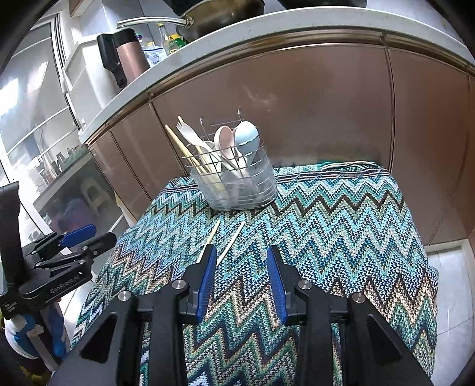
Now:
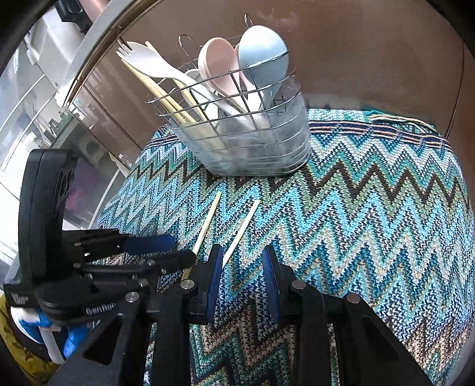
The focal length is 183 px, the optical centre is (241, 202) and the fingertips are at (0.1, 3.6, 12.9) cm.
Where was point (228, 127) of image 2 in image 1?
[227, 177]
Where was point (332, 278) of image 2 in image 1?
[291, 258]
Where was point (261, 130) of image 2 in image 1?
[245, 178]
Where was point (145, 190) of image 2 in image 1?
[162, 221]
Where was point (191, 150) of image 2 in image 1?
[202, 192]
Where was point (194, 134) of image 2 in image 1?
[207, 180]
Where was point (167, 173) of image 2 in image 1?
[180, 210]
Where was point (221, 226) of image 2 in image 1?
[220, 238]
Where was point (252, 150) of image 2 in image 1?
[240, 190]
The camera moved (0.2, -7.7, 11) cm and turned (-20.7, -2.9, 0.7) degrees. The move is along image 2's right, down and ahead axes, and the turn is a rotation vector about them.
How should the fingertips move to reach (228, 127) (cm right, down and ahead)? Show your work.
In image 1: (227, 177)
Lens distortion: too large to triangulate
Estimated depth ≈ 15.1 cm
Right of the camera ≈ -1.2 cm
Down from the camera ≈ -6.5 cm
From the fingertips = (right, down, depth) − fingertips = (-1.2, -6.5, 15.1) − (0.1, 3.6, 12.9) = (-1.3, -10.1, 2.2) cm
Between the fingers? no
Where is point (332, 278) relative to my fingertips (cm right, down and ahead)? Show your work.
In image 1: (291, 258)
Lens distortion: too large to triangulate
Estimated depth ≈ 13.3 cm
Right of the camera ≈ 7.8 cm
Down from the camera ≈ 6.5 cm
From the fingertips = (right, down, depth) − fingertips = (7.8, 6.5, 13.3) − (0.1, 3.6, 12.9) = (7.7, 2.9, 0.4) cm
Between the fingers? no
